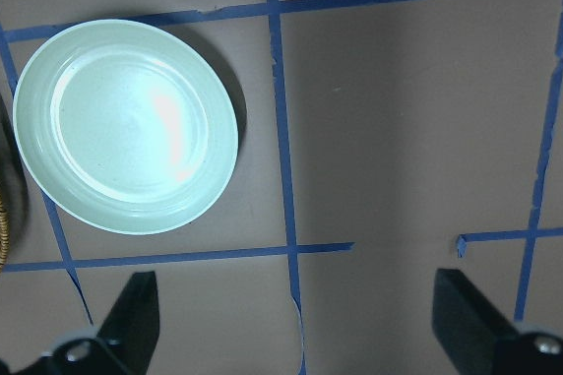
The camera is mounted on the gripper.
To fit around the plate, the fingers should spread 19.5 cm.
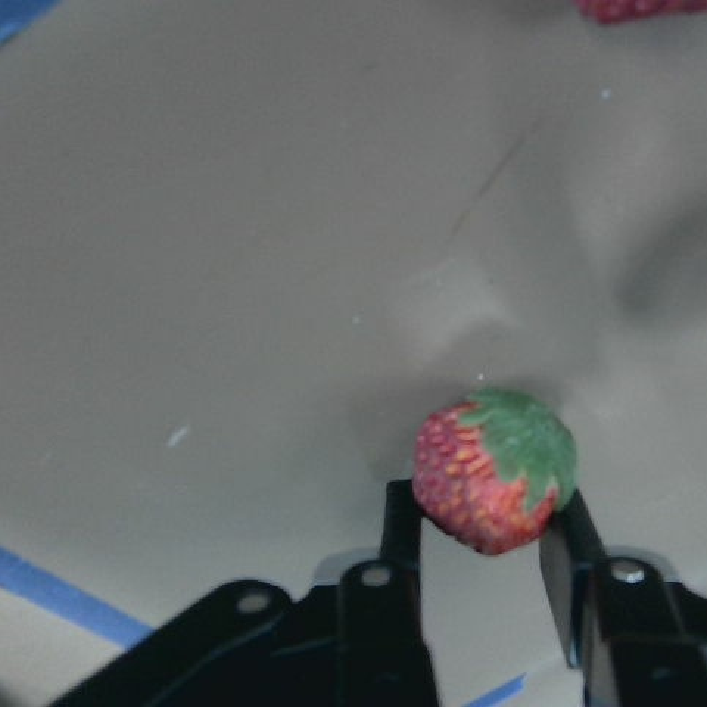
To fit around the strawberry at (497, 455), the fingers should spread 3.1 cm.
